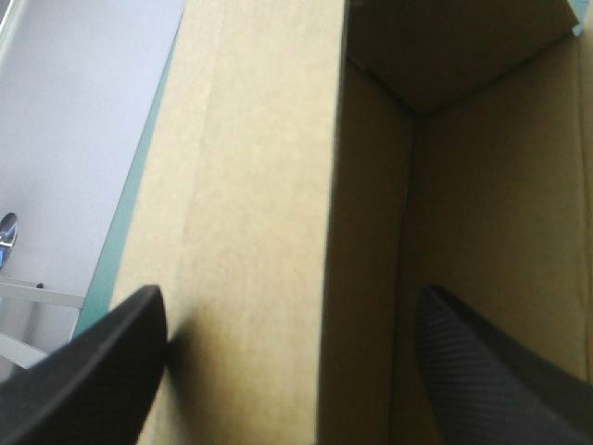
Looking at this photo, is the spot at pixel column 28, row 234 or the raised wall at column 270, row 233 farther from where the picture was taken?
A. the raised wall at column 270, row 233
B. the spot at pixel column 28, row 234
B. the spot at pixel column 28, row 234

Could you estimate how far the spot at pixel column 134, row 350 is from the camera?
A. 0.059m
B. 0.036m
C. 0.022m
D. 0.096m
D. 0.096m

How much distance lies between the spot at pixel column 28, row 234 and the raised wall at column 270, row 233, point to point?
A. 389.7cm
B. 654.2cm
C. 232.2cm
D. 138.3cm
D. 138.3cm

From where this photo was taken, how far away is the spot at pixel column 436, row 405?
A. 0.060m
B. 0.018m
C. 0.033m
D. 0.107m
D. 0.107m

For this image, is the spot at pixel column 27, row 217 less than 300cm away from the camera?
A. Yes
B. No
A. Yes

